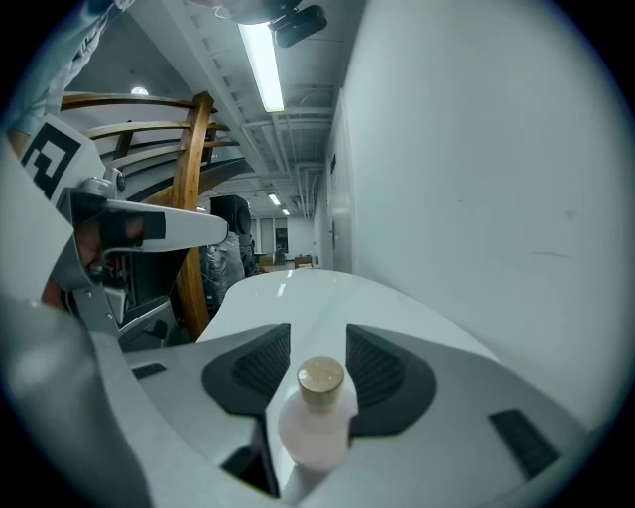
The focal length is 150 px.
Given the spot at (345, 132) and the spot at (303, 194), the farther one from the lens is the spot at (303, 194).
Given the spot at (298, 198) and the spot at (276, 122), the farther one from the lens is the spot at (298, 198).
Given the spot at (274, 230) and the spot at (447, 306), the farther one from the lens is the spot at (274, 230).
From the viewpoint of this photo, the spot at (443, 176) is 202 millimeters away.
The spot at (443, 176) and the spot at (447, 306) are 225 millimeters apart.
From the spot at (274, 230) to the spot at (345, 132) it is 1806 millimeters.
